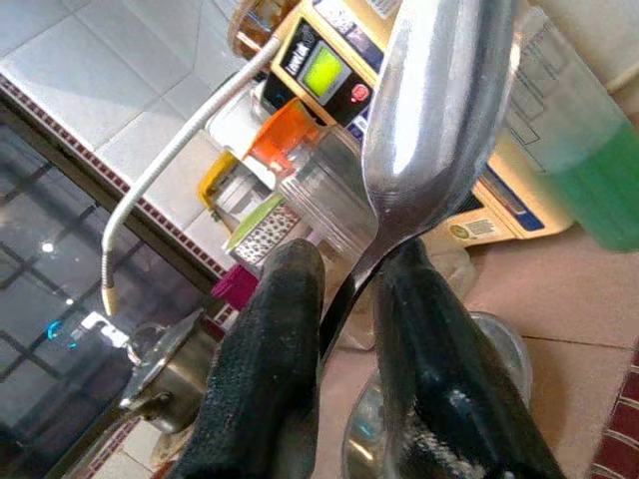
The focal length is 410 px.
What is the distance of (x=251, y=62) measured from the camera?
1.353 ft

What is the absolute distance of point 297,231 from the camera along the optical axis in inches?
17.34

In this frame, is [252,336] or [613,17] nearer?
[252,336]

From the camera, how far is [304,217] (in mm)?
430

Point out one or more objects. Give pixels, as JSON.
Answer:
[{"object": "spoon", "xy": [440, 110]}]

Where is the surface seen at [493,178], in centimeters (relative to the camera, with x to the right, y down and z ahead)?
(13.9, -4.5, 31.5)

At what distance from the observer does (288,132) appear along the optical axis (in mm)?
368

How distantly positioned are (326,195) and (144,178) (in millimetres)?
221

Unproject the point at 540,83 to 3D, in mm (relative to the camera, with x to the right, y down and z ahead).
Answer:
(134, -91, 238)

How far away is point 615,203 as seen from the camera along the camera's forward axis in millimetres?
260

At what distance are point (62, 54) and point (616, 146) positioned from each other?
3.522 ft

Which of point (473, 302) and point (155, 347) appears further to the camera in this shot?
point (155, 347)

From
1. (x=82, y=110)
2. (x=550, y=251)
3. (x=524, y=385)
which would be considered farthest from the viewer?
(x=82, y=110)

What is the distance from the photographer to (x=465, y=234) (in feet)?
1.298

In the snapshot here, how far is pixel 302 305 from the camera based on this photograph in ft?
0.231

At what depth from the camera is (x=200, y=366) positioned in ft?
2.137

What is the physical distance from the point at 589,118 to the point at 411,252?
219 mm

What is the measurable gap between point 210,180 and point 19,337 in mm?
658
